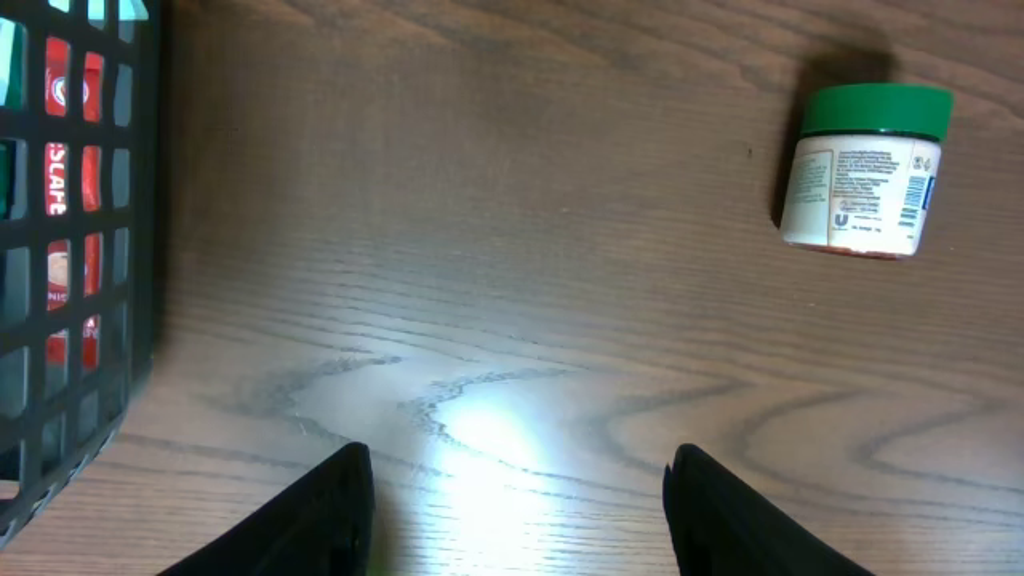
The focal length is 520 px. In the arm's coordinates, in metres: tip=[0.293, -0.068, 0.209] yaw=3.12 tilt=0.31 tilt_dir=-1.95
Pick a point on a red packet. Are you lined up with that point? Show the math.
Red packet: at (55, 162)
Spot straight below the gripper: (473, 284)
Gap right in the picture ≈ -0.155 m
Gap up in the picture ≈ 0.062 m
Picture right, in the arm's axes = (cos(yaw), sin(yaw)) = (cos(3.12), sin(3.12)) = (-1.000, 0.022)
Picture up, in the arm's axes = (-sin(yaw), cos(yaw)) = (-0.022, -1.000)
Move = gap right * picture right + gap up * picture up = -0.155 * (-1.000, 0.022) + 0.062 * (-0.022, -1.000) = (0.154, -0.065) m
Goal = tip + move = (0.293, -0.068) + (0.154, -0.065) = (0.447, -0.133) m
Distance to move = sqrt(0.154^2 + (-0.065)^2) = 0.167 m
Lined up (within 0.02 m)? 0.167 >= 0.02, so no
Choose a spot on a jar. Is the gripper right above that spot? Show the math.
Jar: at (876, 125)
Spot straight below the gripper: (473, 284)
Gap right in the picture ≈ 0.194 m
Gap up in the picture ≈ 0.087 m
Picture right, in the arm's axes = (cos(yaw), sin(yaw)) = (cos(3.12), sin(3.12)) = (-1.000, 0.022)
Picture up, in the arm's axes = (-sin(yaw), cos(yaw)) = (-0.022, -1.000)
Move = gap right * picture right + gap up * picture up = 0.194 * (-1.000, 0.022) + 0.087 * (-0.022, -1.000) = (-0.196, -0.083) m
Goal = tip + move = (0.293, -0.068) + (-0.196, -0.083) = (0.097, -0.151) m
Distance to move = sqrt((-0.196)^2 + (-0.083)^2) = 0.213 m
Lined up (within 0.02 m)? 0.213 >= 0.02, so no
